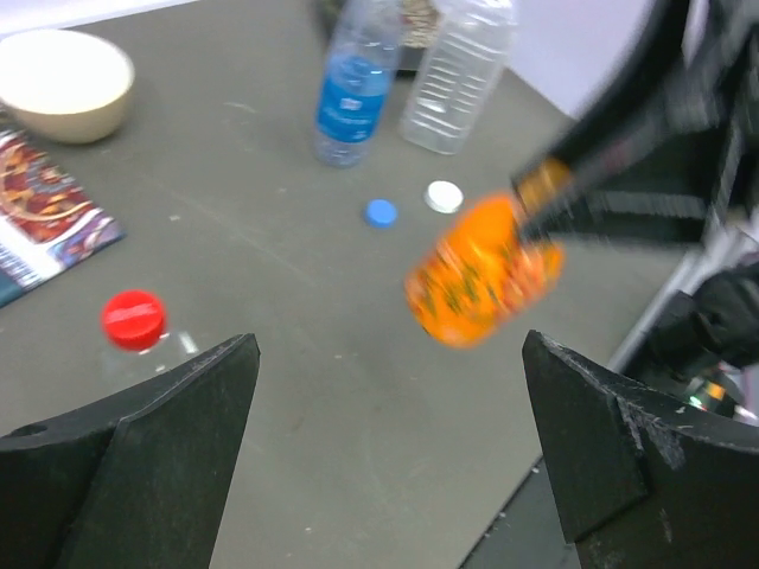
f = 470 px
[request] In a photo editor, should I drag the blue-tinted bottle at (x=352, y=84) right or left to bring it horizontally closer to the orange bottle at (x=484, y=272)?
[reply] right
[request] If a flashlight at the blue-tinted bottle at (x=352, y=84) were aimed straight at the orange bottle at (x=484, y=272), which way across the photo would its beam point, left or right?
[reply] right
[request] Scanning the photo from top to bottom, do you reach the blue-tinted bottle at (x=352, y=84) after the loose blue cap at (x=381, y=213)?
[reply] no
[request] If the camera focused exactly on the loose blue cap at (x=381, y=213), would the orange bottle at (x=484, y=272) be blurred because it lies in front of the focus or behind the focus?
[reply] in front of the focus
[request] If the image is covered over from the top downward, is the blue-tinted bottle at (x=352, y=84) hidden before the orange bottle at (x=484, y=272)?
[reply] yes
